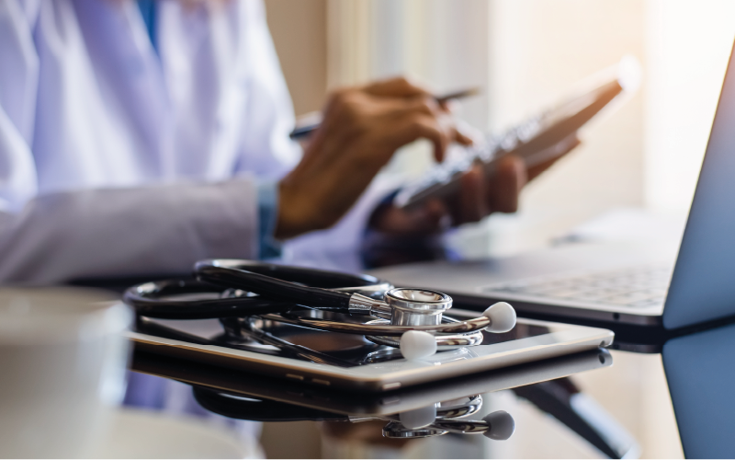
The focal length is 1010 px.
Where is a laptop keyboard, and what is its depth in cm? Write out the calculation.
Location: (598, 287)
Opposite edges: (484, 289), (668, 285)
Apparent size = √((668 - 484)² + (289 - 285)²) = 184 px
True size ≈ 12.4 cm
Distance = focal length × true size / apparent size = 1010 × 12.4 / 184 = 68.1 cm
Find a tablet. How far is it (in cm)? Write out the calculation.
Location: (364, 353)
Opposite edges: (136, 350), (606, 346)
Apparent size = √((606 - 136)² + (350 - 346)²) = 470 px
True size ≈ 21.7 cm
Distance = focal length × true size / apparent size = 1010 × 21.7 / 470 = 46.6 cm
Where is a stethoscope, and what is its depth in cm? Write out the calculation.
Location: (317, 306)
Opposite edges: (132, 287), (513, 326)
Apparent size = √((513 - 132)² + (326 - 287)²) = 383 px
True size ≈ 18.7 cm
Distance = focal length × true size / apparent size = 1010 × 18.7 / 383 = 49.3 cm
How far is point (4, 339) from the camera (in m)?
0.325
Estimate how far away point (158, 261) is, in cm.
93.9
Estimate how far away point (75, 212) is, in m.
0.914
